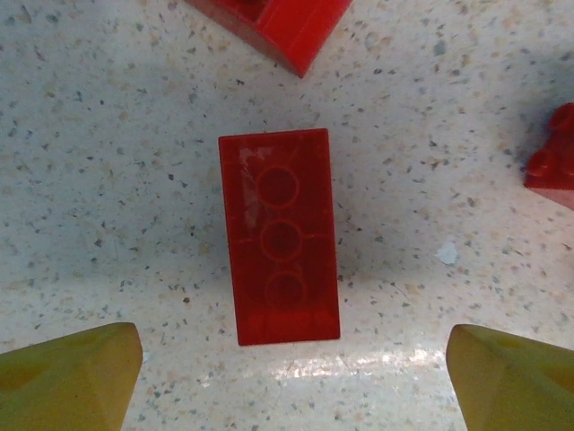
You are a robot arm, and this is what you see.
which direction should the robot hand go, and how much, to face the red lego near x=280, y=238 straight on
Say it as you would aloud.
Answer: Left zero centimetres and up two centimetres
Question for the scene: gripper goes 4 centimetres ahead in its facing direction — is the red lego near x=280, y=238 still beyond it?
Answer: No
